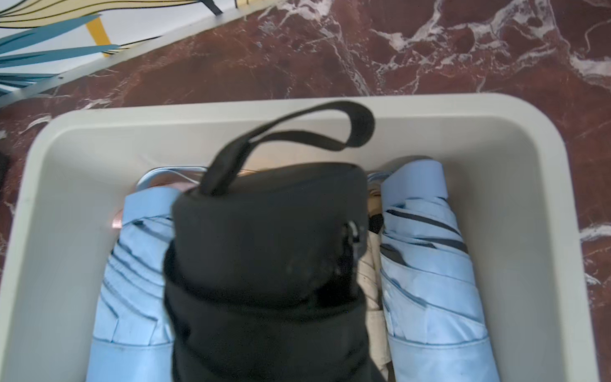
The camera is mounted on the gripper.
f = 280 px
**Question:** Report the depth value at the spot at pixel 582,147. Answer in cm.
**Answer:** around 16.2 cm

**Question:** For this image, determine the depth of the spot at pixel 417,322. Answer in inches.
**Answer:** around 5.3 in

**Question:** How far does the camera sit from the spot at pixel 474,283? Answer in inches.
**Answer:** around 5.5 in

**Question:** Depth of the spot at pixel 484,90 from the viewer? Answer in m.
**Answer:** around 0.159 m

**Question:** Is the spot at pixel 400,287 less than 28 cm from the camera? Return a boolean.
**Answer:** true

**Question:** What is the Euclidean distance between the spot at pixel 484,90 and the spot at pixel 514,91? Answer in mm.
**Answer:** around 17 mm

